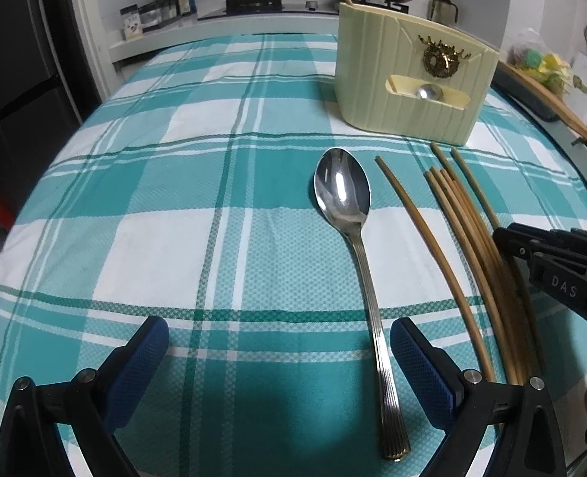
depth of point (442, 228)
Options: 6.9 inches | 3.9 inches
6.9 inches
Do you think point (450, 378) or point (393, 190) is closer to the camera?
Options: point (450, 378) | point (393, 190)
point (450, 378)
Find the distance between point (442, 228) and point (332, 341).
Options: 8.3 inches | 15.0 inches | 4.6 inches | 27.0 inches
4.6 inches
Taking depth into account, what's the distance between point (450, 378) and point (71, 368)?
Options: 13.0 inches | 7.6 inches | 22.3 inches | 4.4 inches
7.6 inches
Give me the depth of point (332, 341).
Options: 3.6 inches | 7.3 inches | 5.1 inches
5.1 inches
Tell me the distance between point (171, 303) and point (393, 190).
Options: 10.4 inches | 4.5 inches | 3.0 inches | 6.9 inches
6.9 inches
distance from camera to point (71, 368)?
Options: 4.1 inches | 7.7 inches
4.1 inches
